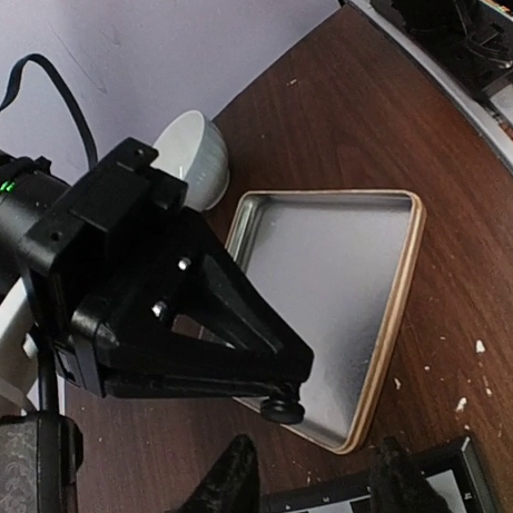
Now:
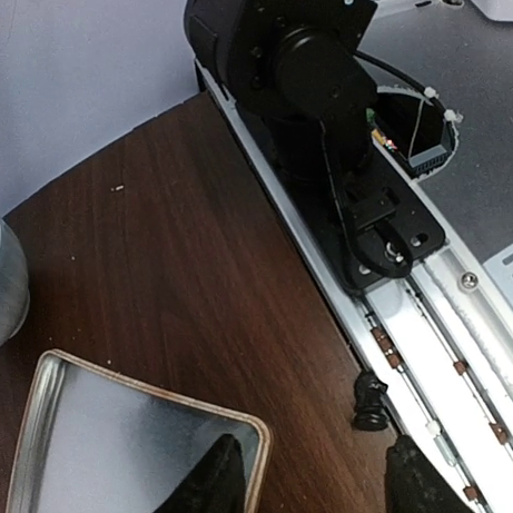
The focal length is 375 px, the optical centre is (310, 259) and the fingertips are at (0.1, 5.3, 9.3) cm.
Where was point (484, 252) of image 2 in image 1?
out of view
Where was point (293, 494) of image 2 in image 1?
[443, 256]
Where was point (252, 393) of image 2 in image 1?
[408, 181]
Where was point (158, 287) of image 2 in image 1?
[333, 132]
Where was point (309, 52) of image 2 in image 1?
out of view
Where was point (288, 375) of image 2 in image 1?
[436, 163]
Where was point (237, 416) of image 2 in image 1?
[392, 192]
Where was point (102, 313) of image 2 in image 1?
[290, 160]
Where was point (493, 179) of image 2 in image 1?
out of view
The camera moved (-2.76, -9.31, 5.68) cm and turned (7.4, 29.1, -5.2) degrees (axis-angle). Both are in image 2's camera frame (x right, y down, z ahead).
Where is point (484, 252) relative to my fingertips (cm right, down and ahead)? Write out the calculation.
Same point in image 1: out of view, so can't triangulate
Estimated depth: about 21.0 cm
Right of the camera: about 10.5 cm
Down from the camera: about -0.4 cm
From the fingertips = (right, down, depth) - fingertips = (10.5, -0.4, 21.0) - (0.1, 5.3, 9.3) = (10.4, -5.7, 11.7) cm
Between the fingers? no
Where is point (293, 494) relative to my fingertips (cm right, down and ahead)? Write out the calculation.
Same point in image 1: (443, 256)
Lens distortion: too large to triangulate
Estimated depth: about 16.9 cm
Right of the camera: about -0.9 cm
Down from the camera: about 12.2 cm
From the fingertips = (right, down, depth) - fingertips = (-0.9, 12.2, 16.9) - (0.1, 5.3, 9.3) = (-1.0, 6.9, 7.6) cm
Between the fingers? no
